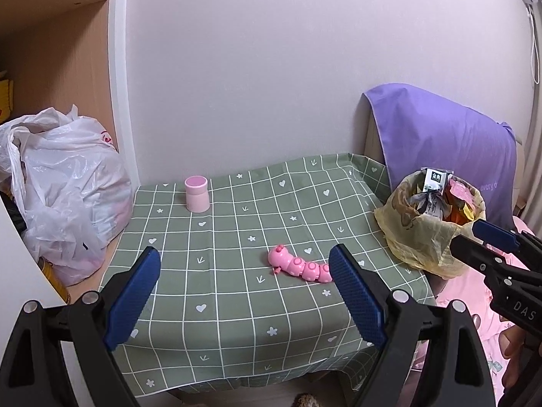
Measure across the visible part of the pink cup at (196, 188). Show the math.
Actual span ~ 8.2 cm
Opposite edges: (195, 175), (199, 213)
Apparent span = sqrt((199 - 195)**2 + (213 - 175)**2) = 38 px
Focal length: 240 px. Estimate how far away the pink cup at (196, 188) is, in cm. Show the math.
Distance from the camera = focal length * actual span / apparent span = 240 * 8.2 / 38 = 51.8 cm
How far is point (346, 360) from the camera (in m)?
0.476
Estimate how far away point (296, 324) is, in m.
0.290
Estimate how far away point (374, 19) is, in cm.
42.1
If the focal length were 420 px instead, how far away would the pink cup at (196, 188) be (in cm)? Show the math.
Distance from the camera = focal length * actual span / apparent span = 420 * 8.2 / 38 = 90.6 cm
